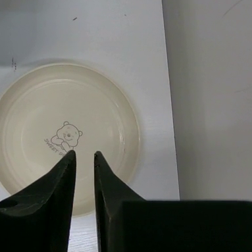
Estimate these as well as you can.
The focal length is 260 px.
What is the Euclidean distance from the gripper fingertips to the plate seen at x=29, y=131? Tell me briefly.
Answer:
The plate seen at x=29, y=131 lies roughly 21.1 centimeters from the fingertips.
